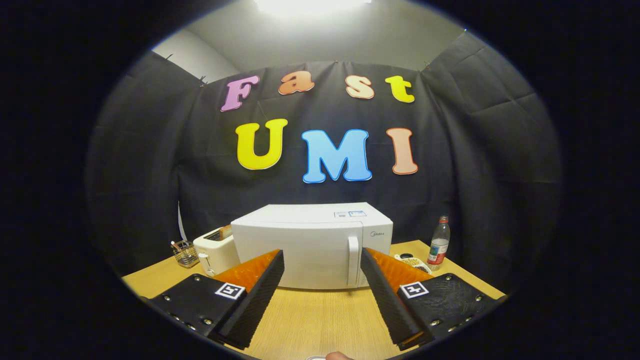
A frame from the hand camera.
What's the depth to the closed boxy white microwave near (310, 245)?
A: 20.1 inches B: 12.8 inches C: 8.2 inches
B
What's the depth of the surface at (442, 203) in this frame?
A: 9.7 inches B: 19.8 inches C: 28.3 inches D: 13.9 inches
C
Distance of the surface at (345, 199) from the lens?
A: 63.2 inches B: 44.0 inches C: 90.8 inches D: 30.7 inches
D
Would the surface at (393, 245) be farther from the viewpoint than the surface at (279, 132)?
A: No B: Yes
A
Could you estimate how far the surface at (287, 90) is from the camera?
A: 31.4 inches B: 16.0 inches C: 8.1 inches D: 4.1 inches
A
